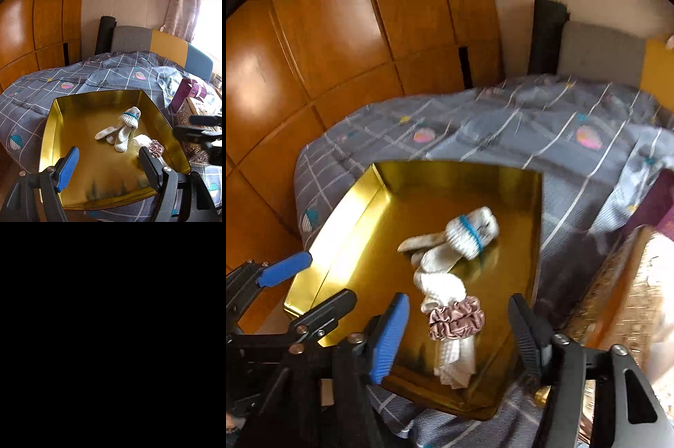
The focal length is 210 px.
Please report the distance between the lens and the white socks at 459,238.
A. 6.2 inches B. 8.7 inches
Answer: B.
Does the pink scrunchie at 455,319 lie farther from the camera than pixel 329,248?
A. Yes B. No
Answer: B.
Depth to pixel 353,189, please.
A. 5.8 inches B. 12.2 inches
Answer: B.
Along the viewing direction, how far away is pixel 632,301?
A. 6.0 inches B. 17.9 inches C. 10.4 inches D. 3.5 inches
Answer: D.
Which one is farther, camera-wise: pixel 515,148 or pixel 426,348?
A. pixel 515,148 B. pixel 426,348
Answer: A.
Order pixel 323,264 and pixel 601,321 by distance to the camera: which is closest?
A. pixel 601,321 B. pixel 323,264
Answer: A.
